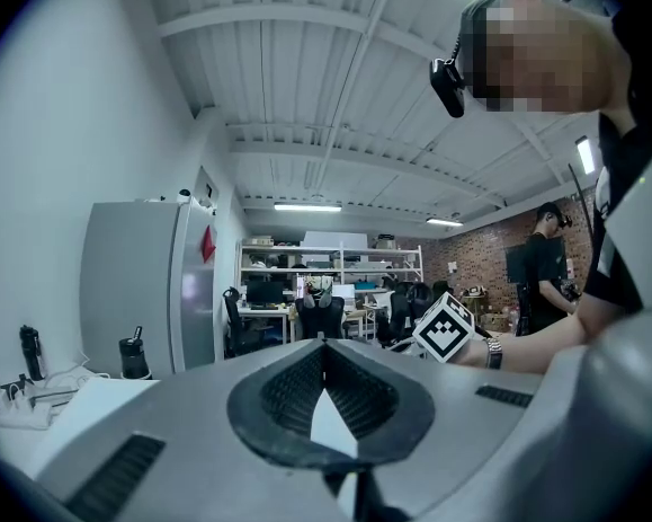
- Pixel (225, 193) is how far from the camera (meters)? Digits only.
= 1.77
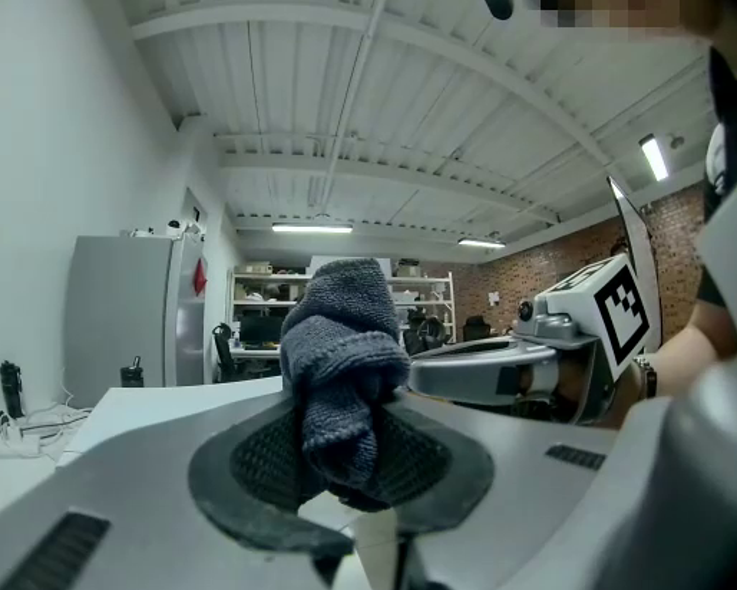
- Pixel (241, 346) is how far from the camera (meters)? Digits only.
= 2.65
